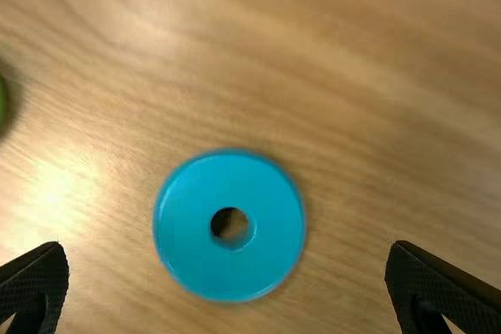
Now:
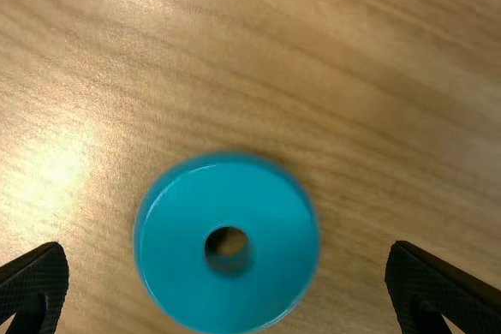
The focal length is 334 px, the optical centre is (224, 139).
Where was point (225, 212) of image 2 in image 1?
[227, 196]
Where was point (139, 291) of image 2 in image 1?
[154, 270]
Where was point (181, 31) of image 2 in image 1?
[193, 56]
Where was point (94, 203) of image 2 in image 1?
[119, 194]
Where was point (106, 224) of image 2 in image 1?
[129, 212]
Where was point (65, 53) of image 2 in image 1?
[101, 73]
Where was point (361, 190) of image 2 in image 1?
[341, 184]
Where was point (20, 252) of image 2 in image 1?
[56, 234]
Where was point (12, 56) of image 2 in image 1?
[59, 76]
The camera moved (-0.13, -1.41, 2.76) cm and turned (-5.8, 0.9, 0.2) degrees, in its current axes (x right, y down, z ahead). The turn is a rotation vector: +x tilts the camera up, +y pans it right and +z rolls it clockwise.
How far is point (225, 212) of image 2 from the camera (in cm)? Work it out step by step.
In image 1: (227, 196)
Lens distortion: small
Without the rotation = (227, 196) rotated by (5.8, -0.9, -0.2) degrees = (222, 162)
Parallax in y = 162 - 212 = -50 px
Pixels from centre = 162 - 139 = 23 px
Depth = (focal length * move down - pixels from centre * move ahead) / parallax = (334 * (-1.41) - 23 * 2.76) / (-50) = (-470.94 - 63.48) / (-50) = -534.42 / (-50) = 10.7 cm
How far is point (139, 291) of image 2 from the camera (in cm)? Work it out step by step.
In image 1: (154, 270)
Lens distortion: small
Without the rotation = (154, 270) rotated by (5.8, -0.9, -0.2) degrees = (151, 233)
Parallax in y = 233 - 291 = -58 px
Pixels from centre = 233 - 139 = 94 px
Depth = (focal length * move down - pixels from centre * move ahead) / parallax = (334 * (-1.41) - 94 * 2.76) / (-58) = (-470.94 - 259.44) / (-58) = -730.38 / (-58) = 12.6 cm
